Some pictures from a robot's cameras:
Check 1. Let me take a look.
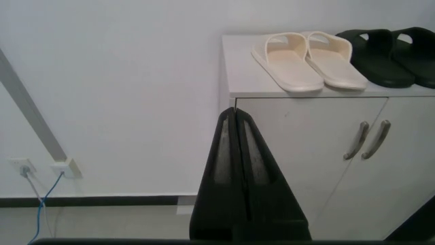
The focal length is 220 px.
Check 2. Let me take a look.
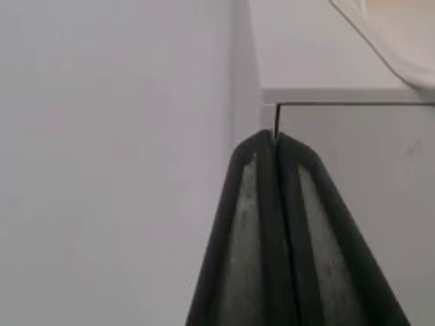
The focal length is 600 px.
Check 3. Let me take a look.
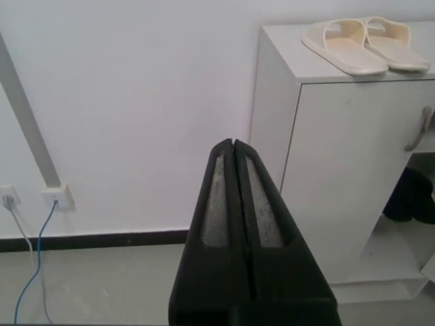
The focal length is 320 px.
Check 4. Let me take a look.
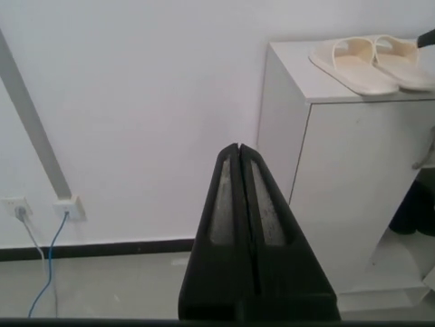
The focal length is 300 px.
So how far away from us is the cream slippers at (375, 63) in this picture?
Along the camera's viewing axis, the cream slippers at (375, 63) are 42 centimetres out.
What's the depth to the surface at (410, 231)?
Relative to the camera, the surface at (410, 231) sits at a depth of 63 centimetres.
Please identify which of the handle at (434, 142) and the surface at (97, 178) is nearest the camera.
The handle at (434, 142) and the surface at (97, 178) differ in depth, and the closer of them is the handle at (434, 142).
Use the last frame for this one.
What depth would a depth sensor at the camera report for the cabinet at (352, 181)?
The photo places the cabinet at (352, 181) at a depth of 46 centimetres.
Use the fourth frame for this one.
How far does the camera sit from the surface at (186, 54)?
The surface at (186, 54) has a depth from the camera of 55 centimetres.
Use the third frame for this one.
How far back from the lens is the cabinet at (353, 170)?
The cabinet at (353, 170) lies at roughly 51 centimetres from the camera.
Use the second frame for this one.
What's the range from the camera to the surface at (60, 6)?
The range from the camera to the surface at (60, 6) is 49 centimetres.
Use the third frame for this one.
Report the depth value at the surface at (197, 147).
The surface at (197, 147) is at a depth of 72 centimetres.
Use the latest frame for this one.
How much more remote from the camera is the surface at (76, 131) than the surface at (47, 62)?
With the surface at (47, 62) set to zero depth, the surface at (76, 131) sits at 9 centimetres.
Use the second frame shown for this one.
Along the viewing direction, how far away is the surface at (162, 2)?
Relative to the camera, the surface at (162, 2) sits at a depth of 49 centimetres.
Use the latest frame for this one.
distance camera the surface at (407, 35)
The surface at (407, 35) is at a depth of 58 centimetres.
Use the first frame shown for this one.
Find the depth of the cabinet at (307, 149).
The depth at the cabinet at (307, 149) is 34 centimetres.
